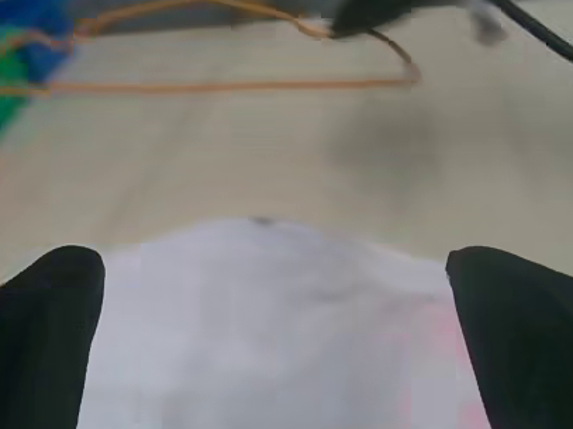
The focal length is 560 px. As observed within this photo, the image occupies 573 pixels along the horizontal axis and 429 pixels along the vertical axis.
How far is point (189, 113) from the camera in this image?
1.659ft

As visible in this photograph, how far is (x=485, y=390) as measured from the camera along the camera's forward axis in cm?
9.1

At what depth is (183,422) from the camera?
24.2cm

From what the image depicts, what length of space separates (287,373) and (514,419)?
183 mm

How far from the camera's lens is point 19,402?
2.42 inches

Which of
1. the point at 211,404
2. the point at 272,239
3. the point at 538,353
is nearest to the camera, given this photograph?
the point at 538,353

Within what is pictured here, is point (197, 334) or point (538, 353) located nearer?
point (538, 353)

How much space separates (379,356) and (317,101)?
274 millimetres

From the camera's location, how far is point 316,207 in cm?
36.8

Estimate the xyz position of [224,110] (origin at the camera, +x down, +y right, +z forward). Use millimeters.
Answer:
(-94, -56, 499)

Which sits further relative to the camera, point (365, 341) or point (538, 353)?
point (365, 341)

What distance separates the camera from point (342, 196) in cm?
37.4

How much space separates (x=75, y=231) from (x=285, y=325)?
0.19 m

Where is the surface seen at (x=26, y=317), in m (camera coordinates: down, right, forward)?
(0.013, -0.034, 0.069)

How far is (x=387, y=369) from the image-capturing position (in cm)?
25.5

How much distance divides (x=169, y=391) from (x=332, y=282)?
0.10 meters

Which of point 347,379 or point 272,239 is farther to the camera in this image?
point 272,239

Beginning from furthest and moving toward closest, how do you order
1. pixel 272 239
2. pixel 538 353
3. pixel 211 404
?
pixel 272 239
pixel 211 404
pixel 538 353

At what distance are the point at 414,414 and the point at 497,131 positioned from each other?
24.5 cm

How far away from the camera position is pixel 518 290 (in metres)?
0.08

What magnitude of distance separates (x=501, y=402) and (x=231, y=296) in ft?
0.74

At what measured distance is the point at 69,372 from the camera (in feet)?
0.25

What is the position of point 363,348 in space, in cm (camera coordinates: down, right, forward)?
(6.3, 3.6, 26.6)
